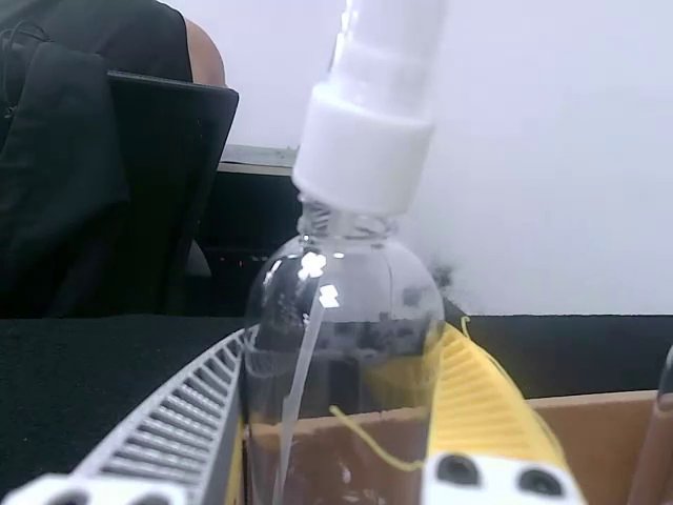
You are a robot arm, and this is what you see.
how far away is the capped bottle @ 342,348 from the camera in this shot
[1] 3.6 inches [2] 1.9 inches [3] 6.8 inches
[1]
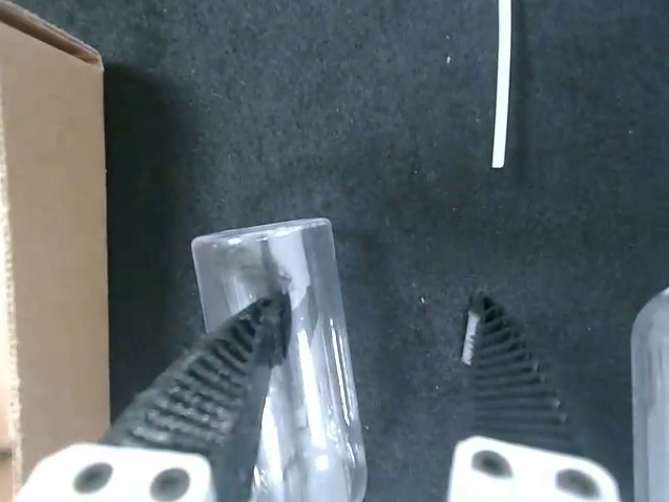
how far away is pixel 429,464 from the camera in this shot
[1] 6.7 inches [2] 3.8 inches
[1]
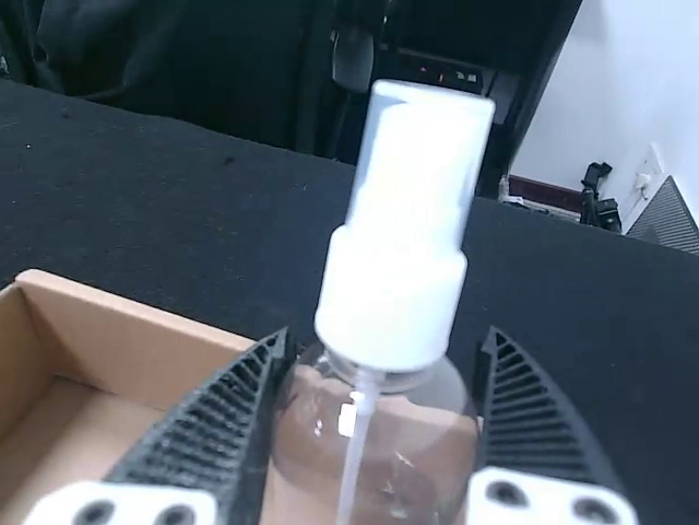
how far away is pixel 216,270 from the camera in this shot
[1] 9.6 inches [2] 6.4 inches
[1]
